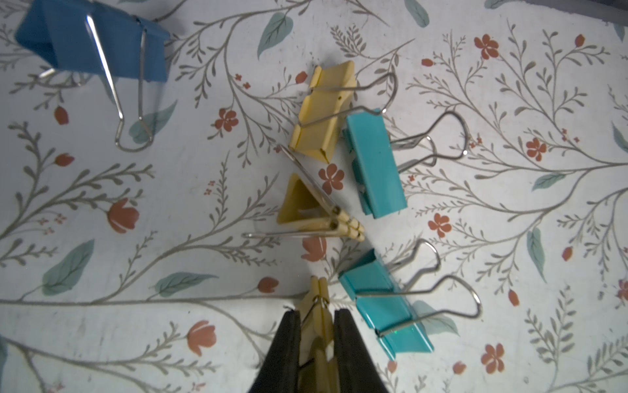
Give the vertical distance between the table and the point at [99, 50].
approximately 1.3in
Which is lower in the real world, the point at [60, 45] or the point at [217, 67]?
the point at [217, 67]
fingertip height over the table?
approximately 1.2in
